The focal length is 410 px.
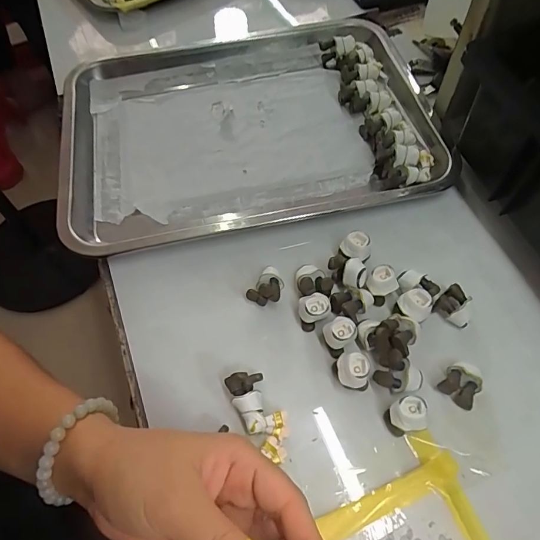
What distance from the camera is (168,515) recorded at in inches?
7.16

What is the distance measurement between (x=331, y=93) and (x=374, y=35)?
0.089 meters

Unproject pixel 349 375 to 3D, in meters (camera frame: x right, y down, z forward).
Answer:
(0.052, 0.068, 0.269)

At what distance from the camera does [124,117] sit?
43.5 cm

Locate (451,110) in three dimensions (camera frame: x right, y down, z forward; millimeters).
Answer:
(169, -148, 381)

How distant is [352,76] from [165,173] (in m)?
0.217

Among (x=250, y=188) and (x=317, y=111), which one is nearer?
(x=250, y=188)

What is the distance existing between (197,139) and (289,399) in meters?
0.268

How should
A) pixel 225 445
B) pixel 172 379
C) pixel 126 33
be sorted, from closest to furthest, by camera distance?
pixel 225 445, pixel 172 379, pixel 126 33

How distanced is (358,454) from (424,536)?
0.055 m

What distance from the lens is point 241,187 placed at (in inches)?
14.74

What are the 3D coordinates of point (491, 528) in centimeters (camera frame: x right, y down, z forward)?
(13.2, 15.4, 24.7)

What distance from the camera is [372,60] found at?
433mm

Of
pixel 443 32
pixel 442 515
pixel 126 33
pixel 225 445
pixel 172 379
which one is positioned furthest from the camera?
pixel 126 33

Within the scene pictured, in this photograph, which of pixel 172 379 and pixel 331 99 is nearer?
pixel 172 379

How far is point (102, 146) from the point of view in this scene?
412 millimetres

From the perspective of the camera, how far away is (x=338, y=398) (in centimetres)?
28.6

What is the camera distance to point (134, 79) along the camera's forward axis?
45.3cm

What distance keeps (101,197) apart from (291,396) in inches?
9.78

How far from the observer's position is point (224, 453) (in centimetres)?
20.3

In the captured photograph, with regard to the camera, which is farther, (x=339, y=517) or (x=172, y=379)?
(x=172, y=379)

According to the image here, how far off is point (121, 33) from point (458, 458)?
625 mm

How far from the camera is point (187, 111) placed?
1.432 feet
